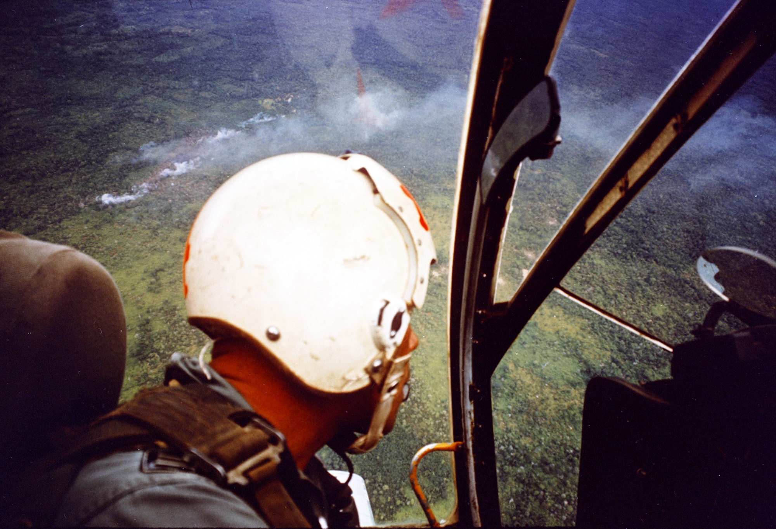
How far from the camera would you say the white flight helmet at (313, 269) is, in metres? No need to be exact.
0.49 m
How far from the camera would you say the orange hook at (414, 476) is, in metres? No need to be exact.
0.67 m
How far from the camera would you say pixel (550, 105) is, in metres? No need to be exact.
0.40 m
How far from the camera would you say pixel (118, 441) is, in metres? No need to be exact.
0.38 m
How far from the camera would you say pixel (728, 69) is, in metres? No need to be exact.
0.36 m
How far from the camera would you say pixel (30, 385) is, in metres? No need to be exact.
0.45 m
